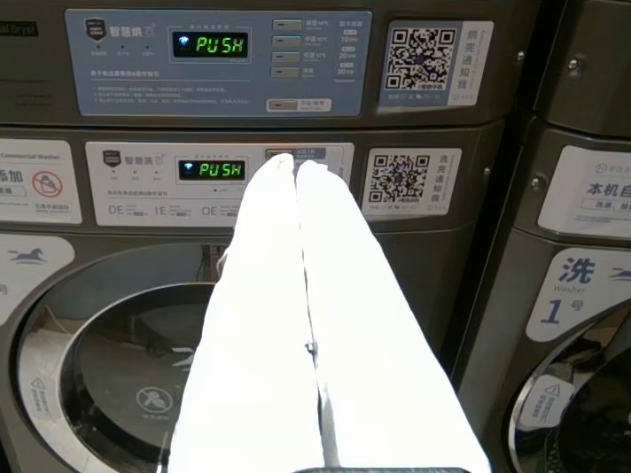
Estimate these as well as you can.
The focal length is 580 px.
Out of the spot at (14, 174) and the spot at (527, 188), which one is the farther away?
spot at (527, 188)
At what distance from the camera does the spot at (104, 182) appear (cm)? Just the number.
61.1
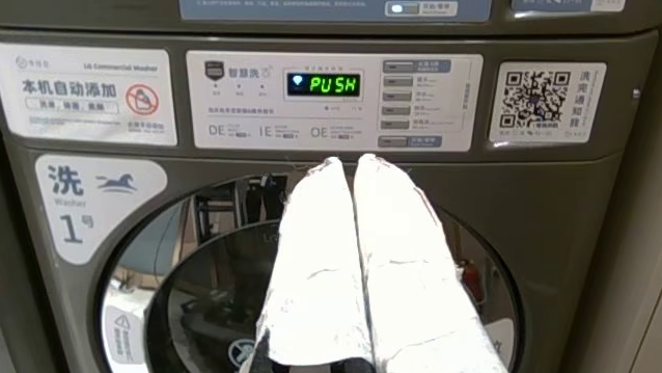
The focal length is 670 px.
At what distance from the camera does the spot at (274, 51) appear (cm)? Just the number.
64.4
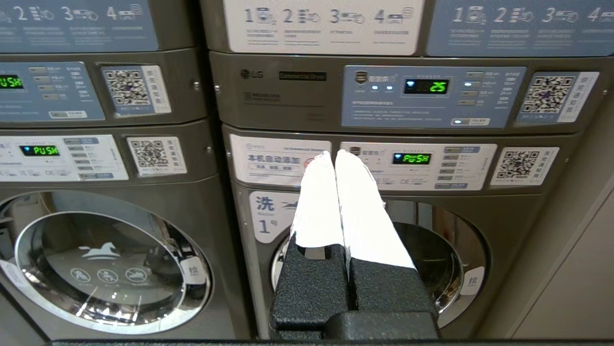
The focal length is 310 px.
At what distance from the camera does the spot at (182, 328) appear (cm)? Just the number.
96.1
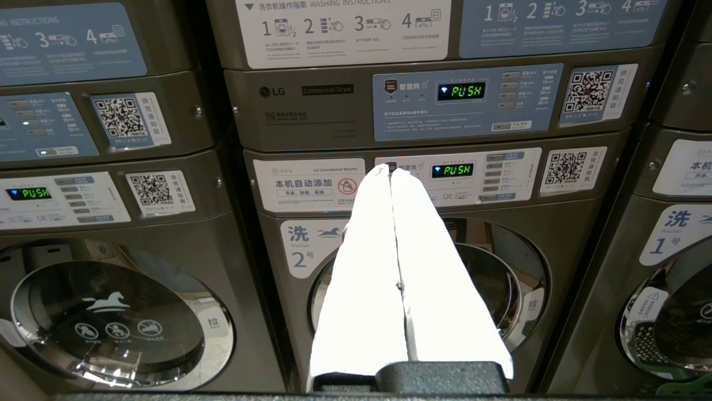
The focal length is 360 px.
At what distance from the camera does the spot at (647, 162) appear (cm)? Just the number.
65.2
